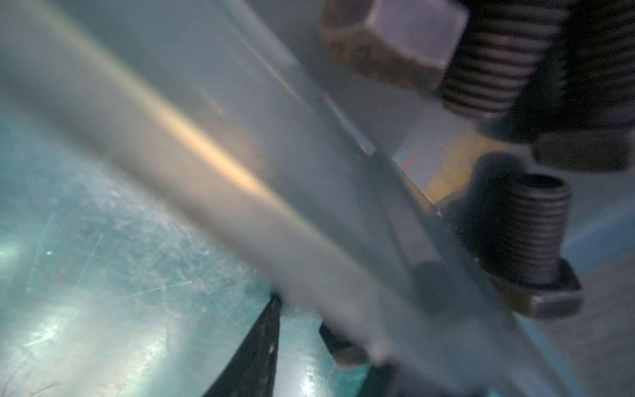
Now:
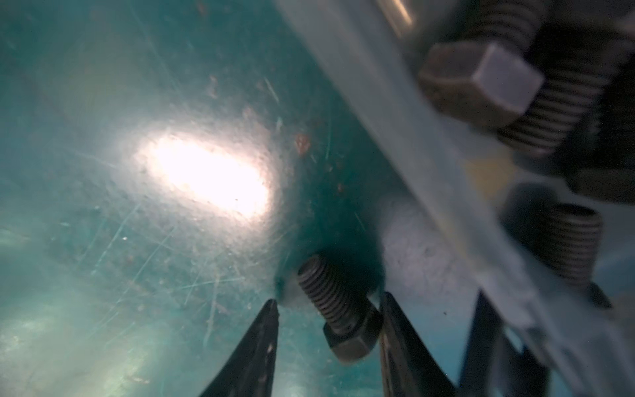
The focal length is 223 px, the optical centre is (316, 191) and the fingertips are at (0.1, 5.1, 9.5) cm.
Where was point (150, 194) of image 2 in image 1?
[62, 203]
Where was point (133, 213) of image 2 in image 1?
[49, 225]
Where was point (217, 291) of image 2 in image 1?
[167, 297]
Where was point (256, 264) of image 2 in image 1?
[200, 267]
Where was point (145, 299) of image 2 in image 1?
[93, 311]
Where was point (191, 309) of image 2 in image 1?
[144, 317]
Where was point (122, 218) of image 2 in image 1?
[39, 232]
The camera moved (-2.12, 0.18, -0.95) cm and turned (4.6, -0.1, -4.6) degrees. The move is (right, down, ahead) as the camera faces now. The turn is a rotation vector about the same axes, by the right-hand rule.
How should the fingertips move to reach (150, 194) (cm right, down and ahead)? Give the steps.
Same point in image 1: (62, 203)
Lens distortion: small
With the camera's turn undone = (62, 203) rotated by (-4.6, 0.1, 4.6) degrees = (61, 200)
Disparity in x = 61 - 150 = -89 px
Pixels from centre = 61 - 316 = -255 px
Depth = (focal length * move right - pixels from centre * move ahead) / disparity = (223 * (-2.12) - (-255) * (-0.95)) / (-89) = (-472.76 - 242.25) / (-89) = -715.01 / (-89) = 8.0 cm
Right of the camera = (x - centre x) * depth / focal length = (150 - 316) * 8.0 / 223 = -6.0 cm
Down from the camera = (y - centre y) * depth / focal length = (194 - 191) * 8.0 / 223 = 0.1 cm
From the fingertips = (right, down, depth) - fingertips = (-6.0, 0.1, 8.0) - (0.1, 5.1, 9.5) = (-6.1, -5.0, -1.5) cm
Would the fingertips close on that exact spot? no
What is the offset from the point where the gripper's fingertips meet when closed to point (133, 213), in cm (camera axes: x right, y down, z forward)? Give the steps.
Same point in image 1: (49, 225)
Lens distortion: small
With the camera's turn undone = (49, 225) rotated by (-4.6, 0.1, 4.6) degrees = (44, 222)
Disparity in x = 44 - 133 = -89 px
Pixels from centre = 44 - 316 = -272 px
Depth = (focal length * move right - pixels from centre * move ahead) / disparity = (223 * (-2.12) - (-272) * (-0.95)) / (-89) = (-472.76 - 258.4) / (-89) = -731.16 / (-89) = 8.2 cm
Right of the camera = (x - centre x) * depth / focal length = (133 - 316) * 8.2 / 223 = -6.7 cm
Down from the camera = (y - centre y) * depth / focal length = (213 - 191) * 8.2 / 223 = 0.8 cm
From the fingertips = (right, down, depth) - fingertips = (-6.7, 0.8, 8.2) - (0.1, 5.1, 9.5) = (-6.8, -4.3, -1.3) cm
Would the fingertips close on that exact spot? no
